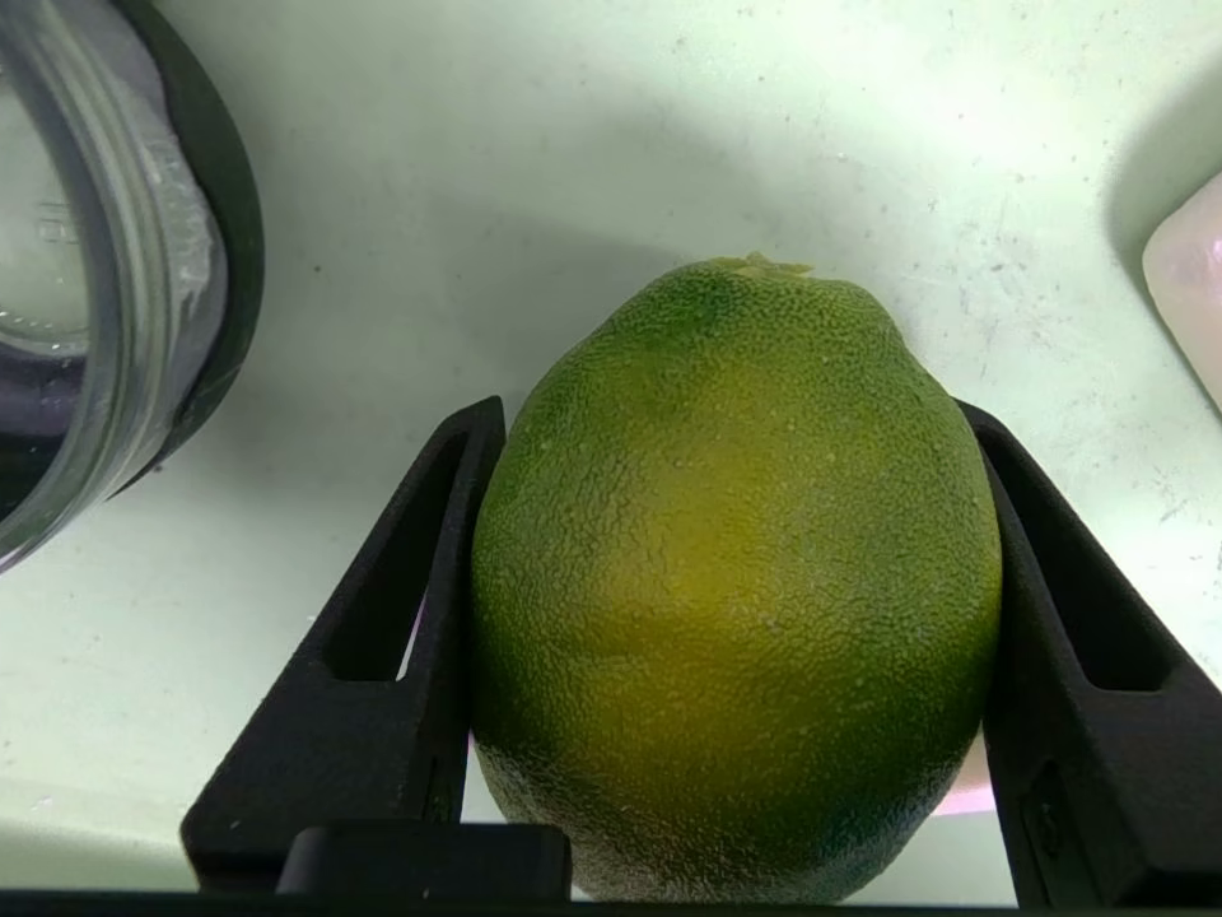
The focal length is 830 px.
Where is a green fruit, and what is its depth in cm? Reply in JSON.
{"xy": [737, 536], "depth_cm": 8.0}
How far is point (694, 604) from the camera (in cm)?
8.0
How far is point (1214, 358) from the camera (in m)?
0.124
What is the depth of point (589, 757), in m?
0.084
